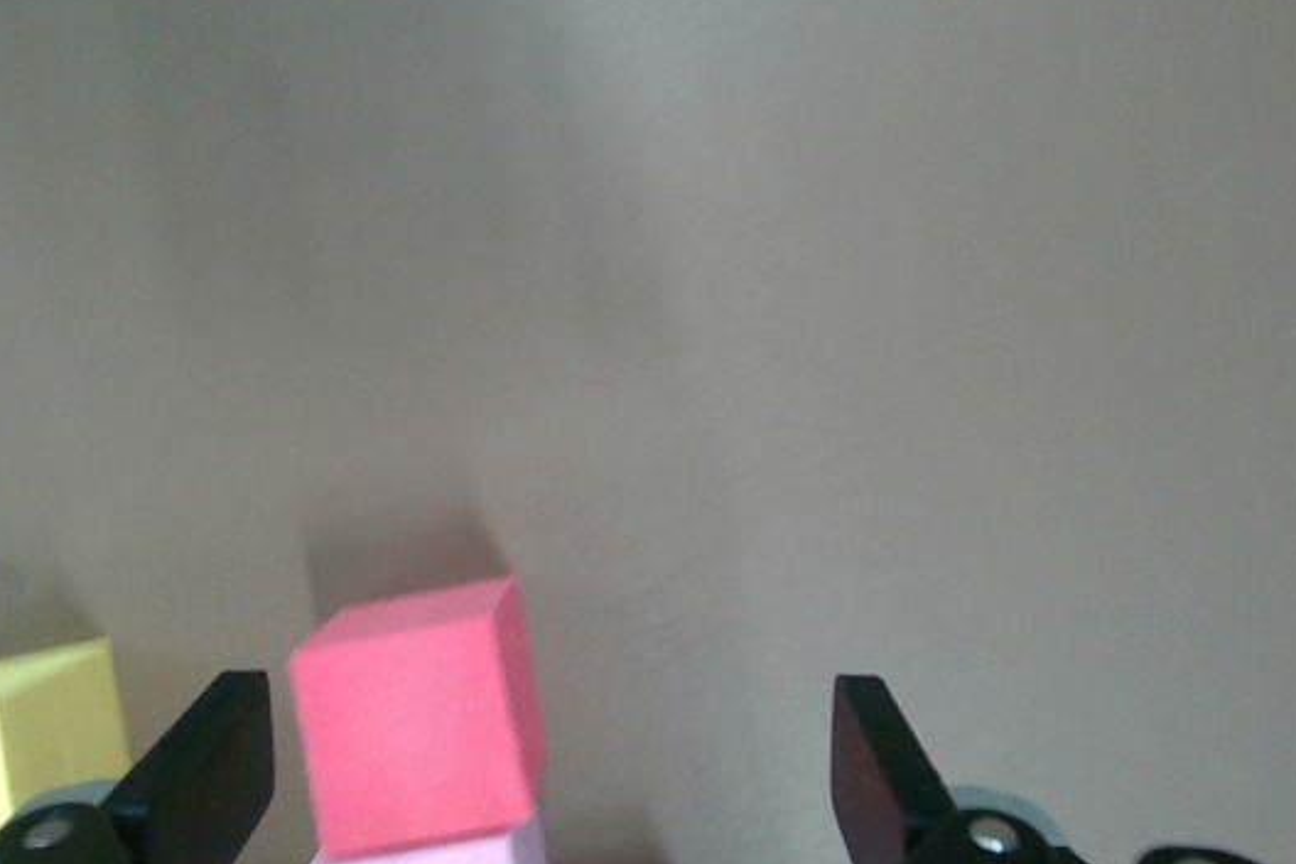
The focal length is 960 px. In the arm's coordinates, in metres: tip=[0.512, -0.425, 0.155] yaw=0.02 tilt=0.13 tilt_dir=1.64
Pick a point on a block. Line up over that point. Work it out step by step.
Block: at (416, 690)
Spot straight below the gripper: (586, 567)
Error right in the image ~ -0.047 m
Error up in the image ~ -0.025 m
Image right, in the arm's axes = (cos(yaw), sin(yaw)) = (cos(0.02), sin(0.02)) = (1.000, 0.020)
Image up, in the arm's axes = (-sin(yaw), cos(yaw)) = (-0.020, 1.000)
Move = error right * image right + error up * image up = -0.047 * (1.000, 0.020) + (-0.025) * (-0.020, 1.000) = (-0.046, -0.026) m
Goal = tip + move = (0.512, -0.425) + (-0.046, -0.026) = (0.466, -0.451) m
Distance to move = sqrt((-0.046)**2 + (-0.026)**2) = 0.053 m
Lined up already (within 0.02 m)? 0.053 >= 0.02, so no
